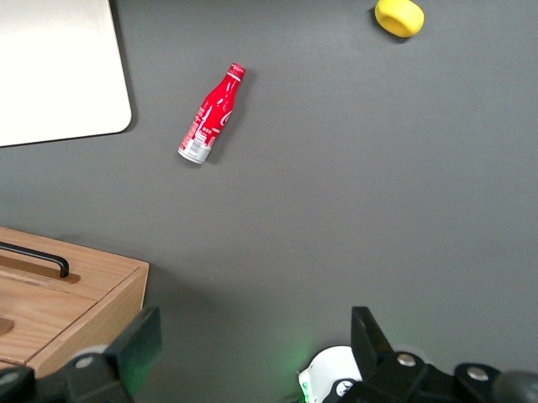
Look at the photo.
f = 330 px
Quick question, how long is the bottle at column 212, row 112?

18.8 centimeters

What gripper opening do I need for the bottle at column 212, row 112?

5.1 centimeters

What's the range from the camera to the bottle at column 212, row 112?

56.7 centimeters

